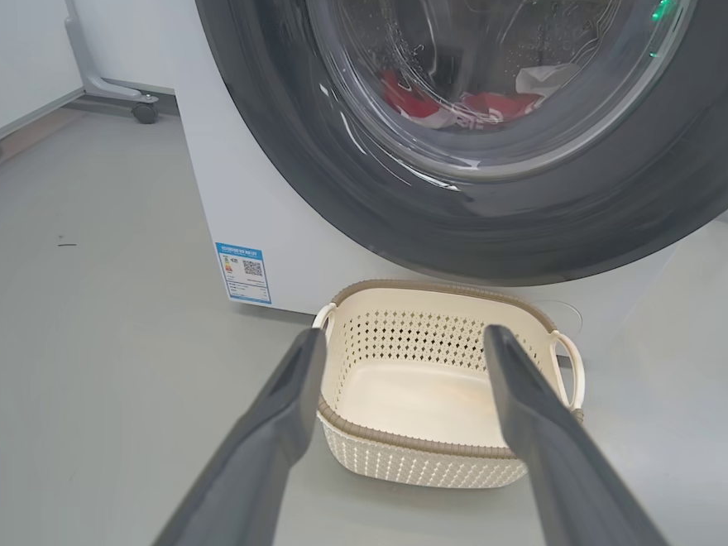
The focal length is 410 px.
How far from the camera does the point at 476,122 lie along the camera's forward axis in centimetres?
41.1

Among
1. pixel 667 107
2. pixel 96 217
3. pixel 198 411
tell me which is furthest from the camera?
pixel 96 217

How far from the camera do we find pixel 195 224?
67.8 centimetres

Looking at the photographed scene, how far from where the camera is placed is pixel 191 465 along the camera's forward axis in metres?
0.407

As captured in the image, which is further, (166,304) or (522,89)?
(166,304)

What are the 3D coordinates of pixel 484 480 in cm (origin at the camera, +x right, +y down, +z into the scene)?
(11.9, 20.5, 38.0)

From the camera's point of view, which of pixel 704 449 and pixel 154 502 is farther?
pixel 704 449

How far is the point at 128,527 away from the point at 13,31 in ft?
2.980

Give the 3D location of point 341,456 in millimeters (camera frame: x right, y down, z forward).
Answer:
(-21, 171, 371)

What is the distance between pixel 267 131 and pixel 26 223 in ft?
1.434

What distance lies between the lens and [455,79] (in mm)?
415

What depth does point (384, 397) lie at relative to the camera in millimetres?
501

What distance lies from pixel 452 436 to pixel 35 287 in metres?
0.544

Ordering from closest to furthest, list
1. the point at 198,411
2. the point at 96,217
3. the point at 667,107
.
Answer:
1. the point at 667,107
2. the point at 198,411
3. the point at 96,217

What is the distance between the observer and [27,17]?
2.628 feet

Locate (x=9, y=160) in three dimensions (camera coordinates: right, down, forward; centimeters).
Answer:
(-58.0, -18.4, 69.7)

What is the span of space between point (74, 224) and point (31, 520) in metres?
0.412

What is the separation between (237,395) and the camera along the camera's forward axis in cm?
47.2

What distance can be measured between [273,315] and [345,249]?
0.508ft

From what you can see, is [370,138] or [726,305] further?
[726,305]

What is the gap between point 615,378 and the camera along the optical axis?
604 millimetres

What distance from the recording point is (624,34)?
1.088 ft

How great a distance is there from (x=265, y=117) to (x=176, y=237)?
32.8 centimetres
